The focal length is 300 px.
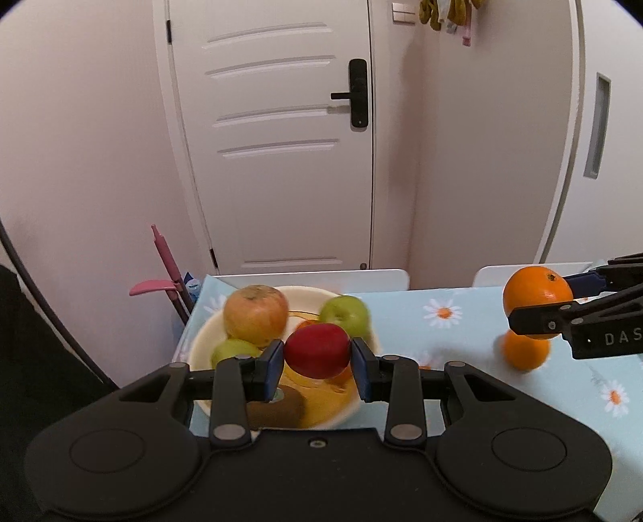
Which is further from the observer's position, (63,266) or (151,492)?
(63,266)

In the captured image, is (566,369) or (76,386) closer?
(566,369)

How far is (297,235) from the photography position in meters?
1.361

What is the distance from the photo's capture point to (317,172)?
1.172 metres

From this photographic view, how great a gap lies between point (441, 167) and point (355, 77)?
0.458m

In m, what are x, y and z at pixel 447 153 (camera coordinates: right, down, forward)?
(0.411, -0.395, 0.832)

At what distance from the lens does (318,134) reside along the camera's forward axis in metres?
1.074

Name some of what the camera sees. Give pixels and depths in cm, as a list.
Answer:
- cream fruit bowl (201,349): 31.1 cm
- daisy tablecloth (450,321): 35.8 cm
- small red tomato (318,351): 13.8 cm

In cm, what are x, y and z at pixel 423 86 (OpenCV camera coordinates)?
(40.0, -72.6, 91.5)

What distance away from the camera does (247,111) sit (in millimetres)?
1015

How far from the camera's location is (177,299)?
1.819ft

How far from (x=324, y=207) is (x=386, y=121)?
0.454 m

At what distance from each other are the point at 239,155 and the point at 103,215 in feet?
2.012

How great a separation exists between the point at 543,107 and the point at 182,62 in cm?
119.2

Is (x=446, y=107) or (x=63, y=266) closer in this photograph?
(x=63, y=266)

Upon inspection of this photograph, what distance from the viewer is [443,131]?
2.698ft

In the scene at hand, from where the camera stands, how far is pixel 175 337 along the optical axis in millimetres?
1123

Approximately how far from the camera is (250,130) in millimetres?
1063
